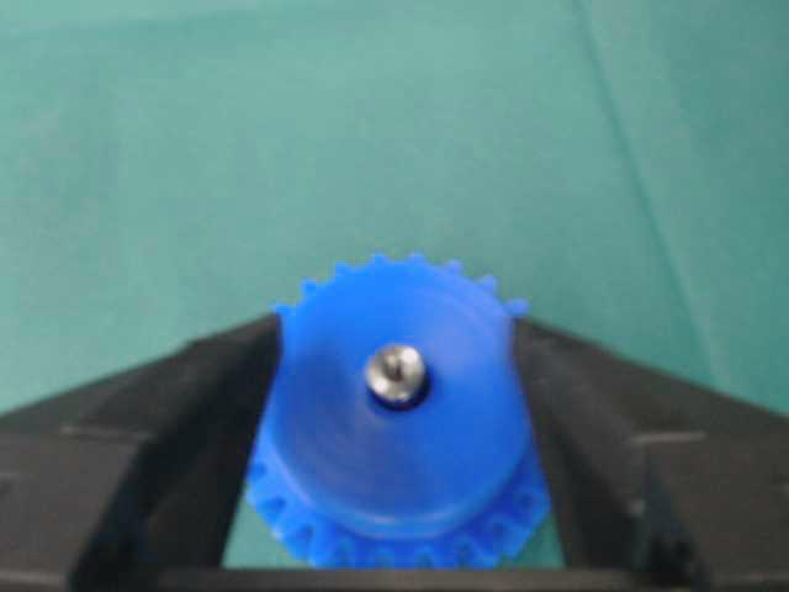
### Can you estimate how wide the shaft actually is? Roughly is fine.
13 mm

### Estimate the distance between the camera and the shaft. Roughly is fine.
166 mm

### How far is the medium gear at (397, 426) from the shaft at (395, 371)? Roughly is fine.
11 mm

